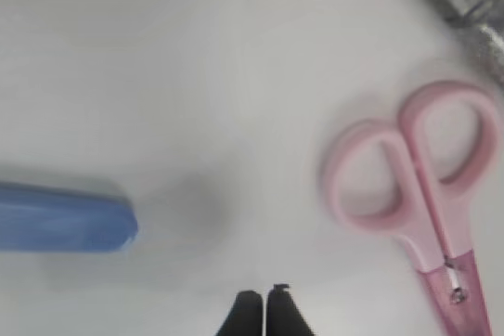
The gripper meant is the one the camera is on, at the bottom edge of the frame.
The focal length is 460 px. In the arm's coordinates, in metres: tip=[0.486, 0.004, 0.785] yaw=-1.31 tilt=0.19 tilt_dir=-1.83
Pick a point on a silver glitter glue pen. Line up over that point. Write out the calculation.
Silver glitter glue pen: at (492, 27)
Going straight down, the gripper lands at: (251, 274)
Error right in the picture ≈ 0.057 m
Error up in the picture ≈ 0.071 m
Picture right, in the arm's axes = (cos(yaw), sin(yaw)) = (cos(-1.31), sin(-1.31)) = (0.258, -0.966)
Picture up, in the arm's axes = (-sin(yaw), cos(yaw)) = (0.966, 0.258)
Move = error right * picture right + error up * picture up = 0.057 * (0.258, -0.966) + 0.071 * (0.966, 0.258) = (0.083, -0.037) m
New position = tip + move = (0.486, 0.004) + (0.083, -0.037) = (0.569, -0.033) m
Distance to move = sqrt(0.083^2 + (-0.037)^2) = 0.091 m
Lined up already (within 0.02 m)? 0.091 >= 0.02, so no
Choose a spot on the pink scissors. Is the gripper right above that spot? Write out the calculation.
Pink scissors: at (428, 220)
Going straight down, the gripper lands at: (251, 274)
Error right in the picture ≈ 0.055 m
Error up in the picture ≈ 0.015 m
Picture right, in the arm's axes = (cos(yaw), sin(yaw)) = (cos(-1.31), sin(-1.31)) = (0.258, -0.966)
Picture up, in the arm's axes = (-sin(yaw), cos(yaw)) = (0.966, 0.258)
Move = error right * picture right + error up * picture up = 0.055 * (0.258, -0.966) + 0.015 * (0.966, 0.258) = (0.029, -0.049) m
New position = tip + move = (0.486, 0.004) + (0.029, -0.049) = (0.515, -0.045) m
Distance to move = sqrt(0.029^2 + (-0.049)^2) = 0.057 m
Lined up (within 0.02 m)? 0.057 >= 0.02, so no
